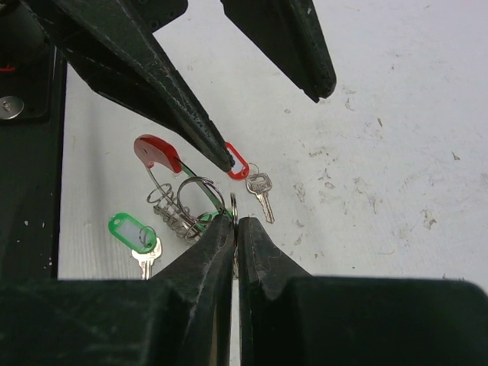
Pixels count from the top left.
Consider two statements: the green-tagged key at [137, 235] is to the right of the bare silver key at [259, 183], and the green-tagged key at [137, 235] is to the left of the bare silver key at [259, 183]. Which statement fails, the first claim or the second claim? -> the first claim
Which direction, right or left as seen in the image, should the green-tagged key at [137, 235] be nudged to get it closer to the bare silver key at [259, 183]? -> right
